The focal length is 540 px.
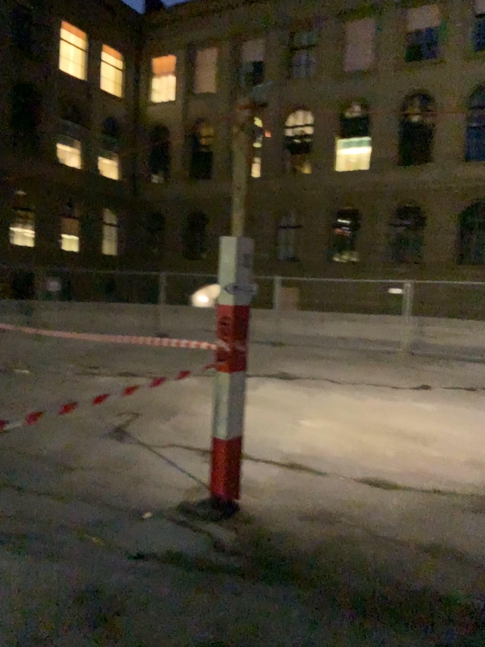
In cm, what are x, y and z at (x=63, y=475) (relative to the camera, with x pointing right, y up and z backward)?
(-150, -134, -456)

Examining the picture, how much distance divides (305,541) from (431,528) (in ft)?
3.09

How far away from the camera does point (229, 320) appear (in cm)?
400

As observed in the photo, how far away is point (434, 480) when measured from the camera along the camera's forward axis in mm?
4582

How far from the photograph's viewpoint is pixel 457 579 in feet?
10.3

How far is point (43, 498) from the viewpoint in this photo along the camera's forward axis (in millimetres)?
4082

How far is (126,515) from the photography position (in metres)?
3.77

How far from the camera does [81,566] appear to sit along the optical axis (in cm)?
309

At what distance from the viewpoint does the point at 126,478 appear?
454 centimetres

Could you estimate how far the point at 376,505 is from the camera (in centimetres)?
417

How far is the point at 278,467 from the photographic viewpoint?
4.81 m

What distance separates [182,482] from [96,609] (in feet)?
6.02

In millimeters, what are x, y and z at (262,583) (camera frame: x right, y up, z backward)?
(117, -1476, -2990)

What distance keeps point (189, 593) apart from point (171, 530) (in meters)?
0.72

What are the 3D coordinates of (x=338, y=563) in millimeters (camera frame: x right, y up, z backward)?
(578, -1474, -3230)
